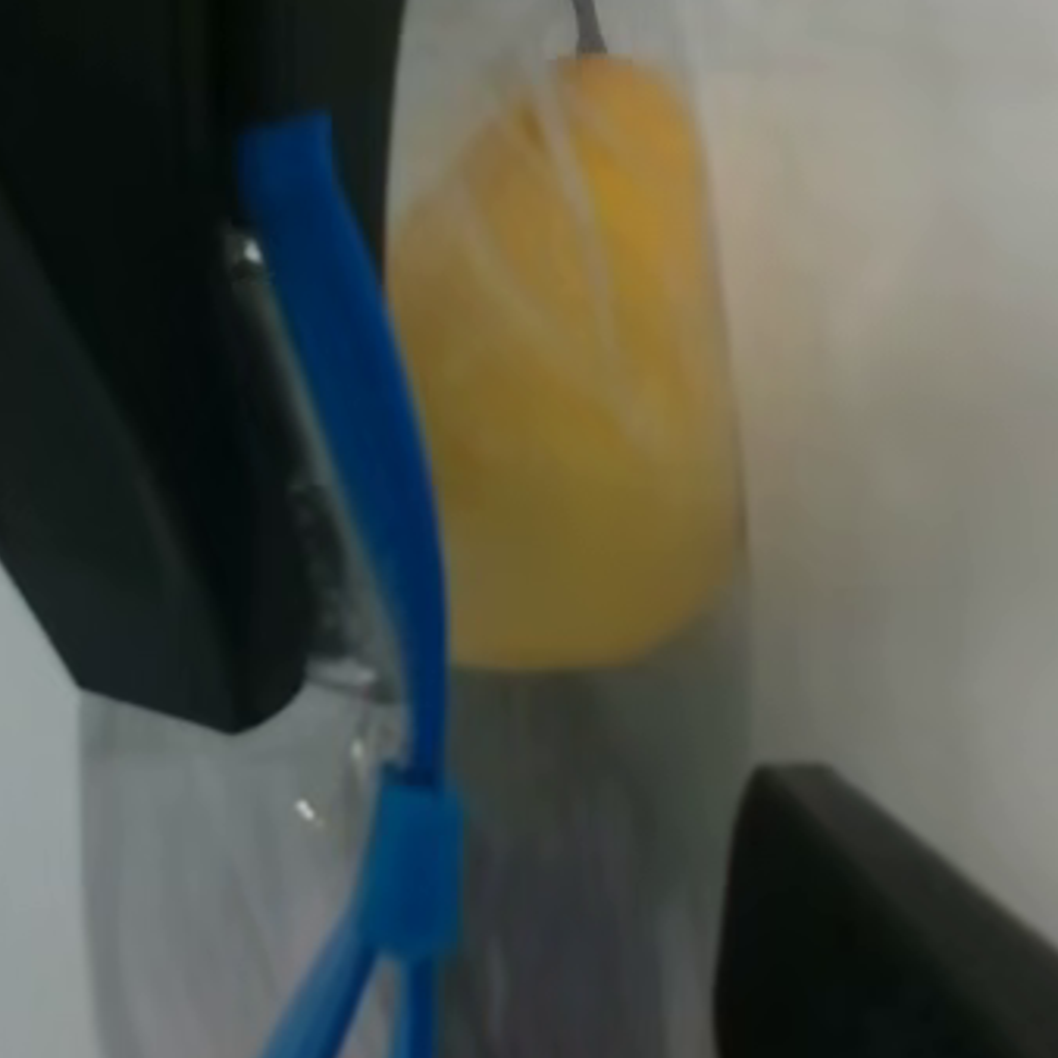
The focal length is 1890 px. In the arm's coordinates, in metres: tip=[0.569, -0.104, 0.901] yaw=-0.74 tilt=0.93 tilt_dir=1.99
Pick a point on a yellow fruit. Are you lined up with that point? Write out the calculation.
Yellow fruit: at (577, 402)
Spot straight below the gripper: (305, 907)
Error right in the image ≈ -0.064 m, ignoring height (the point only appears right of the landing spot because of the viewpoint)
Error up in the image ≈ 0.027 m
Image right, in the arm's axes = (cos(yaw), sin(yaw)) = (cos(-0.74), sin(-0.74)) = (0.738, -0.674)
Image up, in the arm's axes = (-sin(yaw), cos(yaw)) = (0.674, 0.738)
Move = error right × image right + error up × image up = -0.064 × (0.738, -0.674) + 0.027 × (0.674, 0.738) = (-0.029, 0.063) m
New position = tip + move = (0.569, -0.104) + (-0.029, 0.063) = (0.540, -0.041) m
Distance to move = √((-0.029)² + 0.063²) = 0.069 m
Lined up (within 0.02 m)? 0.069 ≥ 0.02, so no
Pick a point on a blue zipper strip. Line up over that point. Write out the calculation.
Blue zipper strip: at (361, 467)
Spot straight below the gripper: (305, 907)
Error right in the image ≈ 0.006 m
Error up in the image ≈ 0.029 m
Image right, in the arm's axes = (cos(yaw), sin(yaw)) = (cos(-0.74), sin(-0.74)) = (0.738, -0.674)
Image up, in the arm's axes = (-sin(yaw), cos(yaw)) = (0.674, 0.738)
Move = error right × image right + error up × image up = 0.006 × (0.738, -0.674) + 0.029 × (0.674, 0.738) = (0.024, 0.017) m
New position = tip + move = (0.569, -0.104) + (0.024, 0.017) = (0.593, -0.087) m
Distance to move = √(0.024² + 0.017²) = 0.029 m
Already lined up (within 0.02 m)? 0.029 ≥ 0.02, so no
